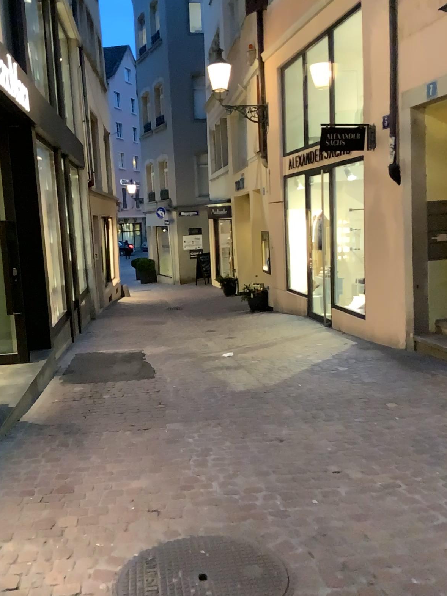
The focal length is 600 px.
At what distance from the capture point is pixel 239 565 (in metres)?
2.49

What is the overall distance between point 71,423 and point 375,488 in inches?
92.9

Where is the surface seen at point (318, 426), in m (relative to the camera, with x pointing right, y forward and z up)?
(0.69, 4.39, -0.93)

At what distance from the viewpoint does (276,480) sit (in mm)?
3401

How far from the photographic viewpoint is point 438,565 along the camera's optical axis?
2481mm

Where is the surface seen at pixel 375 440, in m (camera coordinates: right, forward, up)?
(1.01, 4.02, -0.94)

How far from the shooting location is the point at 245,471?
355 centimetres

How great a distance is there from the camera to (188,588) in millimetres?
2349

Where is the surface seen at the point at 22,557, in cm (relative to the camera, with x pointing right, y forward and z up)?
(-87, 260, -112)

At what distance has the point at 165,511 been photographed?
3.03 meters

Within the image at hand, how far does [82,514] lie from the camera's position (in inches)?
118

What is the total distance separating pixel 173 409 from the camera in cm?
497

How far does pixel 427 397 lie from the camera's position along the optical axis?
497cm
